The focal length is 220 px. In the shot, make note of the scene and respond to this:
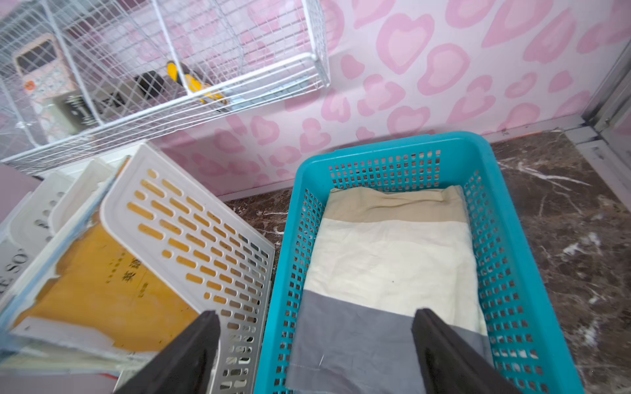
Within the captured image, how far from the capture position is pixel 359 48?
318 mm

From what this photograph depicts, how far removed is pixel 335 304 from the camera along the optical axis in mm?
284

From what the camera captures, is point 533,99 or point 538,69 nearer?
point 538,69

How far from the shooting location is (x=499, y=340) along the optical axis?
0.225m

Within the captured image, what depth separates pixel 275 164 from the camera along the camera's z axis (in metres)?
0.504

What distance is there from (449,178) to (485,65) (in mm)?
165

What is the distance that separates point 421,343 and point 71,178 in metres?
0.409

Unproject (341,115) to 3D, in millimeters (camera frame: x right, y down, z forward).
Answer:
(53, -139, 401)

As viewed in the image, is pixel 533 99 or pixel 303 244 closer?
pixel 303 244

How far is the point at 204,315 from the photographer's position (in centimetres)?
8.5

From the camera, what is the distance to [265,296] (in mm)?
375

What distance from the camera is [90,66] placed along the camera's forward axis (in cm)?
30.3

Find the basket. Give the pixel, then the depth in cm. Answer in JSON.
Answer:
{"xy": [393, 143], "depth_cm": 32.6}

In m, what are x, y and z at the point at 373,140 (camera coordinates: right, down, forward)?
(0.122, -0.106, 0.441)

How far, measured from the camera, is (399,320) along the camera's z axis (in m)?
0.258

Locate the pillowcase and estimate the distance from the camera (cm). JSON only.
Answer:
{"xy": [385, 266], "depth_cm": 29.0}

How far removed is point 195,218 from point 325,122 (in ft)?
0.890

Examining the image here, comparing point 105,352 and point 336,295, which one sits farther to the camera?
point 336,295

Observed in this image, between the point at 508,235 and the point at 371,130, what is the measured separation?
269 millimetres
